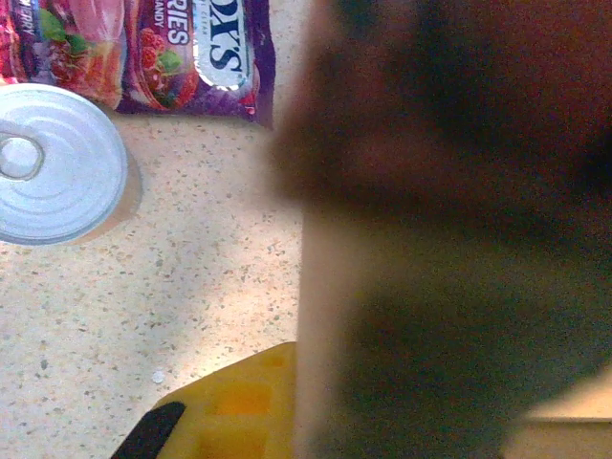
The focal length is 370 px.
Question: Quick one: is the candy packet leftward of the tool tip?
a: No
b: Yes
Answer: b

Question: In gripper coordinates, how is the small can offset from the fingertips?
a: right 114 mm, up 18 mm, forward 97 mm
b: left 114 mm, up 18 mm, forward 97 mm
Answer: b

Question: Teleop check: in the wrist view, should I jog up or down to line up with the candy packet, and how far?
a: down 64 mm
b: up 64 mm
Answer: b

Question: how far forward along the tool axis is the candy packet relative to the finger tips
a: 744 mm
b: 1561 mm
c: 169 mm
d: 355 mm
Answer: c

